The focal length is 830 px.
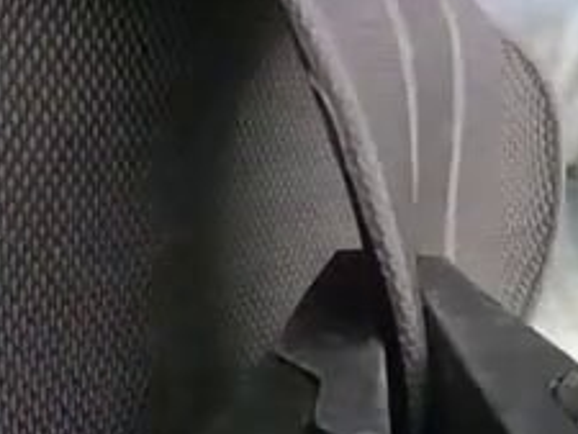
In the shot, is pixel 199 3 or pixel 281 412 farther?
pixel 199 3

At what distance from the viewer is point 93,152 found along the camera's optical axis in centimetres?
13.1

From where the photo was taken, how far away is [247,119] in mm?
140

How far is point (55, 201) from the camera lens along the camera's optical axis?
130 millimetres

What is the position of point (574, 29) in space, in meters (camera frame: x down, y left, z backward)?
(-0.136, -0.207, -0.584)

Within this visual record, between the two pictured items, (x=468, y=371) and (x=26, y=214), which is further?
(x=26, y=214)

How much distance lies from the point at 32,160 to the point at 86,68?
16mm

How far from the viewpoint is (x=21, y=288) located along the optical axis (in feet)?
0.427

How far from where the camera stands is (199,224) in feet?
0.461

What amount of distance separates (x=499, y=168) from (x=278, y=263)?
0.045 metres

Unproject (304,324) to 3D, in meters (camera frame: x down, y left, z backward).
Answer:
(0.011, -0.002, -0.085)

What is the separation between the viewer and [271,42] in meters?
0.137

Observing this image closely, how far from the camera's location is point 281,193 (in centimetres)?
14.5

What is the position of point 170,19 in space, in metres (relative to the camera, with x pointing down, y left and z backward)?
(-0.032, 0.019, -0.131)

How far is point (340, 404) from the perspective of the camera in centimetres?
6.9

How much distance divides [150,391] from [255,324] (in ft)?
0.068

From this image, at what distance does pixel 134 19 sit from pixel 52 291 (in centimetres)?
4.4

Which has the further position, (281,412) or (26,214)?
(26,214)

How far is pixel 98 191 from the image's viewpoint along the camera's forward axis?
5.21 inches
